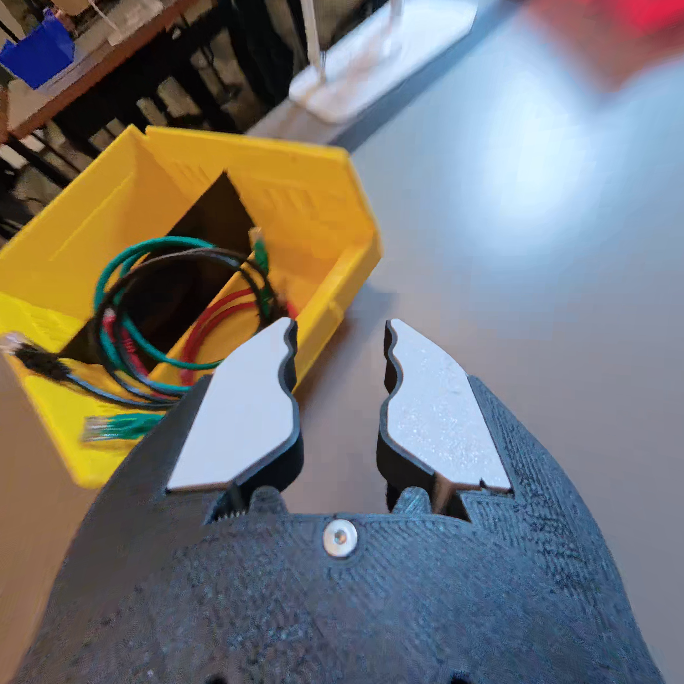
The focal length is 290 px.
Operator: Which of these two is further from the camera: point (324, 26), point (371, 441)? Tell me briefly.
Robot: As for point (324, 26) and point (371, 441), the farther away is point (324, 26).
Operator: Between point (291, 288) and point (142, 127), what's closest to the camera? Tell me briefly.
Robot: Point (291, 288) and point (142, 127) differ in depth, and the closer of them is point (291, 288).
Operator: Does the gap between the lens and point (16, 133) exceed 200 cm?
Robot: nope
